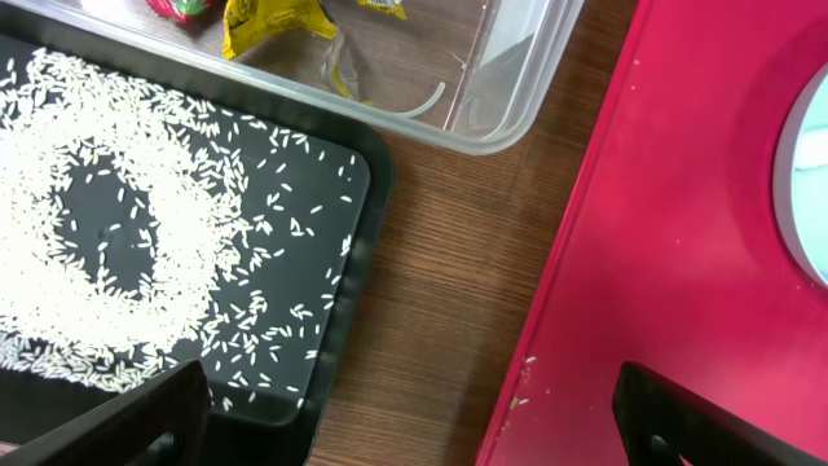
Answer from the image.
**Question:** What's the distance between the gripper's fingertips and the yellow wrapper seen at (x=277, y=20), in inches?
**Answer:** 6.7 inches

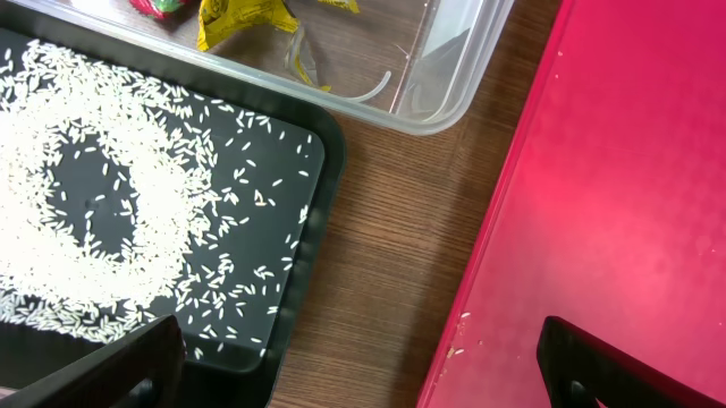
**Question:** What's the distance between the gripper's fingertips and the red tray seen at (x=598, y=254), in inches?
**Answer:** 9.3 inches

